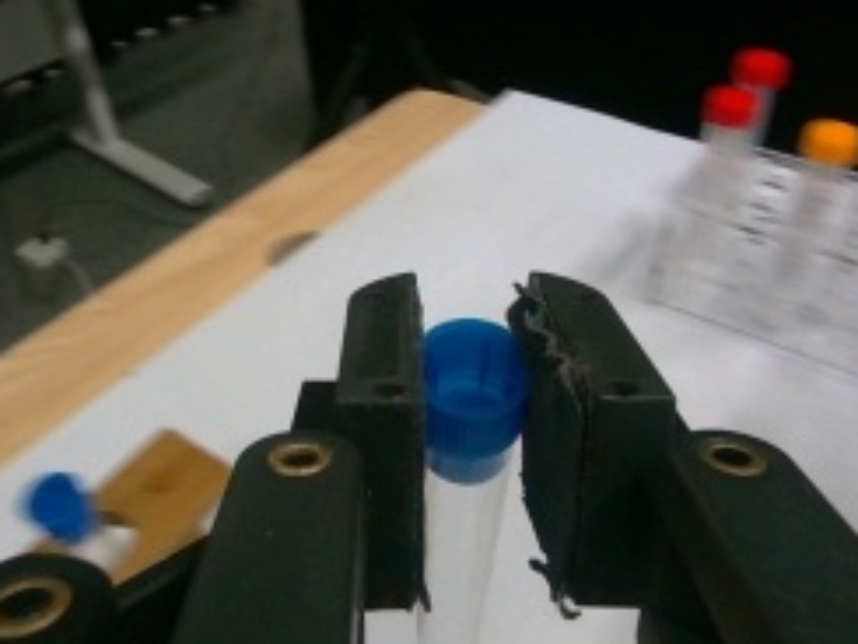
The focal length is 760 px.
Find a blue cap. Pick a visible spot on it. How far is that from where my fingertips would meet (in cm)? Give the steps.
Where the fingertips would meet: pixel (468, 359), depth ~ 11.2 cm
Blue cap: pixel (474, 358), depth ~ 9.9 cm
Ahead = object depth - fingertip depth = 9.9 - 11.2 = -1.3 cm
Right of the fingertips ~ -0.1 cm
Down from the fingertips ~ -0.1 cm
Total distance = sqrt(ahead**2 + right**2 + down**2) = sqrt((-1.3)**2 + (-0.1)**2 + (-0.1)**2) = 1.3 cm
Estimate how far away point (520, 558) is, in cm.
32.0
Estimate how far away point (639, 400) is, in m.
0.073
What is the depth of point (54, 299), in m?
1.415
